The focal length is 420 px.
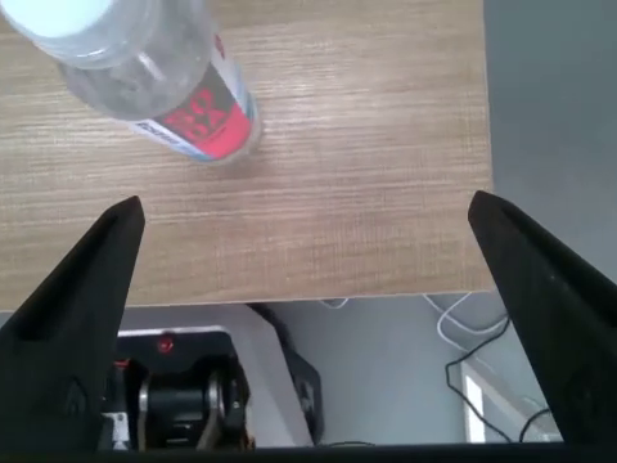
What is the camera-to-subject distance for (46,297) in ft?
0.269

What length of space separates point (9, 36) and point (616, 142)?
112.0cm

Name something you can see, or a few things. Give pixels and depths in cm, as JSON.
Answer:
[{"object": "bottle", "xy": [138, 64], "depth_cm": 12.5}]

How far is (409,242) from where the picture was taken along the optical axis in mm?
284

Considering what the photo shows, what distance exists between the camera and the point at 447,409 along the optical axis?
100.6 centimetres

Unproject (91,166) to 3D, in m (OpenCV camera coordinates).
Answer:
(-0.147, -0.044, 0.274)

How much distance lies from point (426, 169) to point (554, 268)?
0.640ft

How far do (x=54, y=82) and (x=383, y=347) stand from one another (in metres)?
0.889

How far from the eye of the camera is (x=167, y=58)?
131mm

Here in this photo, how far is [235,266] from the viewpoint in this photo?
27.8 cm

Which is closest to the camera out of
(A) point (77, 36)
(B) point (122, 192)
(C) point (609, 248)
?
(A) point (77, 36)

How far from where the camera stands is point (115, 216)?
0.358 ft

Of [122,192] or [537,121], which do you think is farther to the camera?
[537,121]

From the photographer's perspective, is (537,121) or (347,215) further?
(537,121)

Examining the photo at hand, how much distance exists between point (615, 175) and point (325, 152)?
0.955 m

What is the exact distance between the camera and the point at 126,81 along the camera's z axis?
129mm

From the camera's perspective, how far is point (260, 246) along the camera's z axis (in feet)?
0.913

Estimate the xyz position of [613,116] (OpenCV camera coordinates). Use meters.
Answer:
(0.660, -0.251, 0.974)
